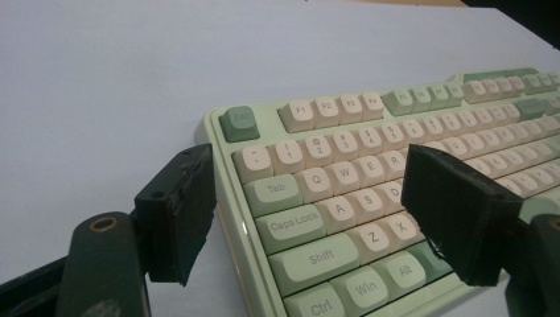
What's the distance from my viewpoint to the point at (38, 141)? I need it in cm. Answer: 16.8 cm
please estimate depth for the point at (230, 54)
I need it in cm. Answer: 26.1 cm
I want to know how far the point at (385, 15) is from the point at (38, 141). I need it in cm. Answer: 41.1 cm
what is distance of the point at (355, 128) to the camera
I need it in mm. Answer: 190 mm
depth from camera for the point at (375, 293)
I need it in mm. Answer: 126 mm
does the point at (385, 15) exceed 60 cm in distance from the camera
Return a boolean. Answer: false
